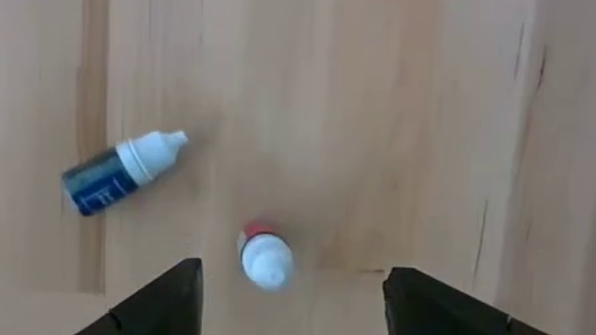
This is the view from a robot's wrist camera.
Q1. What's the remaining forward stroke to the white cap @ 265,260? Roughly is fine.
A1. 4 cm

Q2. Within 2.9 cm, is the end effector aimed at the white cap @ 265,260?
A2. yes

